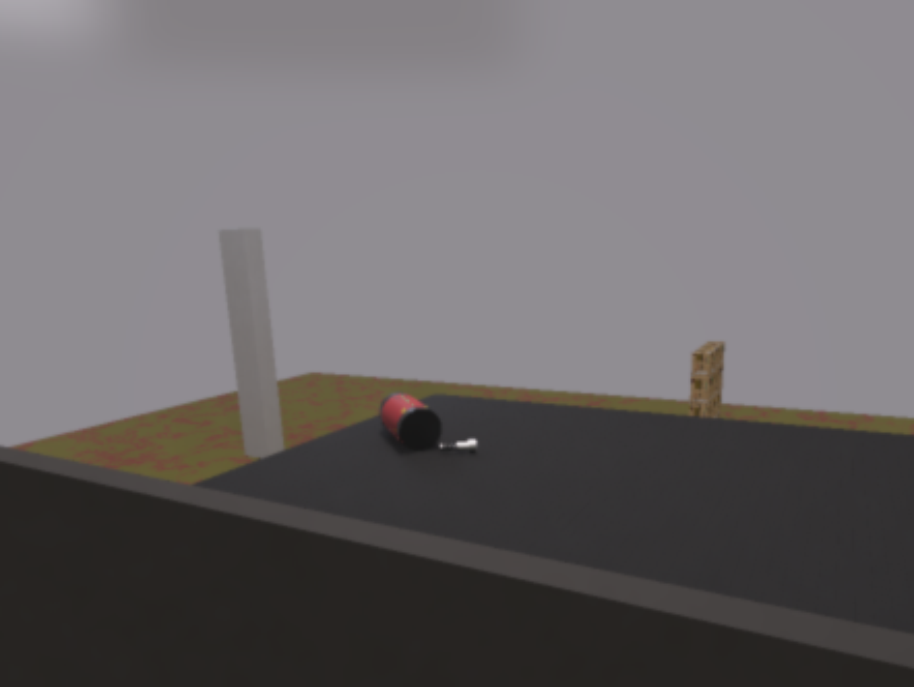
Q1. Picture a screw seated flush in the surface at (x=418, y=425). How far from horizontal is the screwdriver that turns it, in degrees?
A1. 0

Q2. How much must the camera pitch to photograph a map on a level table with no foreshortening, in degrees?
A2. 82

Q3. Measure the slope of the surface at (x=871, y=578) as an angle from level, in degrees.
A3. 0

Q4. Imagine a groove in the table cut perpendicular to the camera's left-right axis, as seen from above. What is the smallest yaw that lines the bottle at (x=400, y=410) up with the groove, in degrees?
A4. 19

